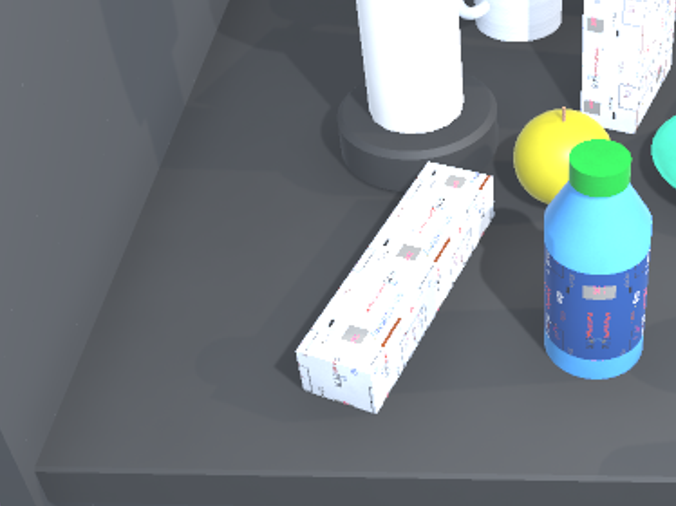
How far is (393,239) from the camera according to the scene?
0.637 m

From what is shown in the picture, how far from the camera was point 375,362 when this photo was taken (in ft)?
1.867

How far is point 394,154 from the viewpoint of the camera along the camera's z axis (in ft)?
2.287

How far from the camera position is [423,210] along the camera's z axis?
653 millimetres

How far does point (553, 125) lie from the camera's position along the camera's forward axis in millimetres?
659

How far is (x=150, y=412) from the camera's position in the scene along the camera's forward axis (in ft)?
1.994
